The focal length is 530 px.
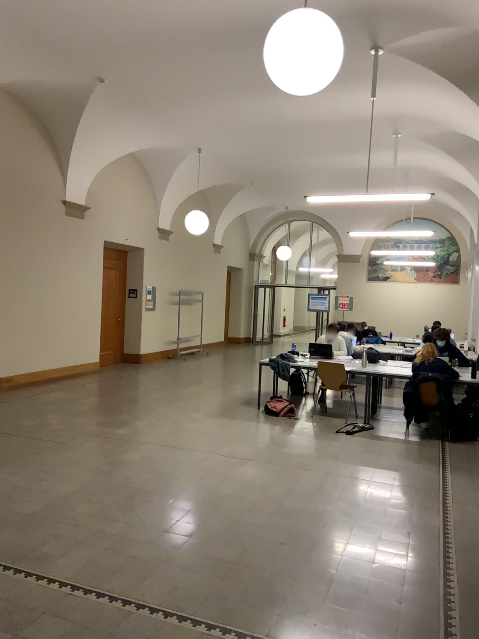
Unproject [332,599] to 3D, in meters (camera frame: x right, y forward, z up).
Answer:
(0.52, 2.94, -1.59)

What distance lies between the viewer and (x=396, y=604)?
2926 mm

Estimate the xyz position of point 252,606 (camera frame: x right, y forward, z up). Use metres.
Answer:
(0.07, 2.82, -1.57)

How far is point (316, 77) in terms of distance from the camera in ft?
10.6

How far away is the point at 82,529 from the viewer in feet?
11.9

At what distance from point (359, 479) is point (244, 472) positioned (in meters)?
1.05

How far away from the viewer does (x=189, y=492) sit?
173 inches

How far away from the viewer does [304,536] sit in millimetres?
3664

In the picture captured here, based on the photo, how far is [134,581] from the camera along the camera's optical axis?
118 inches

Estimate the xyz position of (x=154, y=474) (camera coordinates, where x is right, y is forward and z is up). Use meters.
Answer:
(-0.75, 4.75, -1.45)

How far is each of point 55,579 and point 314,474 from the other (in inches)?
103

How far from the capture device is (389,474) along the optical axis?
498cm

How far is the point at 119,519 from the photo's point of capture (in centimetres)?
381

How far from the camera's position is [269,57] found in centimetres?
315

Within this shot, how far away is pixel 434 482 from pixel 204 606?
2830mm
